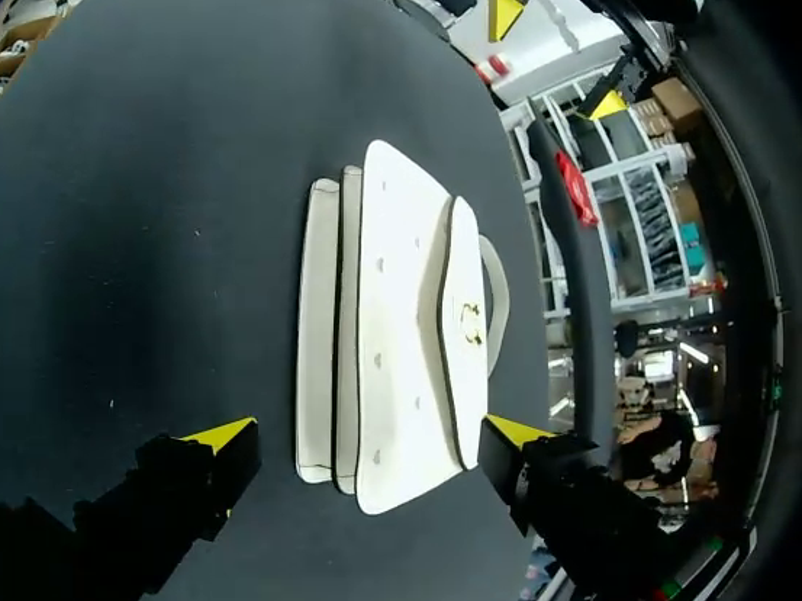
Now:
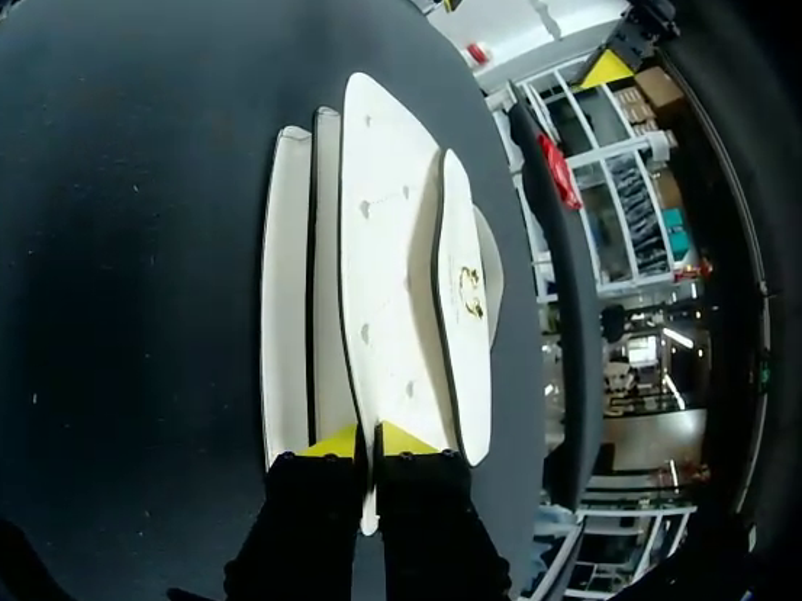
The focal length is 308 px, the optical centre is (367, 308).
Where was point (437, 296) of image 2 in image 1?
[440, 331]
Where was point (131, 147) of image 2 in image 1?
[186, 195]
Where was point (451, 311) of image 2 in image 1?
[452, 342]
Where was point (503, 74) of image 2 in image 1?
[524, 87]
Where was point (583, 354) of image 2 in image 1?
[593, 373]
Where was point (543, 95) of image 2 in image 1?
[562, 106]
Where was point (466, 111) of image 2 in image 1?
[482, 139]
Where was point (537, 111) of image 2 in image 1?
[556, 123]
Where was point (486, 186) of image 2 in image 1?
[495, 219]
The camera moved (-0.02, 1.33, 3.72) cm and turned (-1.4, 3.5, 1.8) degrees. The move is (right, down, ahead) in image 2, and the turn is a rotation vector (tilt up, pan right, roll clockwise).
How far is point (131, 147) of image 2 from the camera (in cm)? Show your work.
In image 1: (186, 195)
Lens distortion: too large to triangulate
Depth ~ 9.9 cm
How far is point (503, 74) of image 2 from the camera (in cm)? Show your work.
In image 1: (524, 87)
Lens distortion: too large to triangulate
Depth ~ 247.9 cm
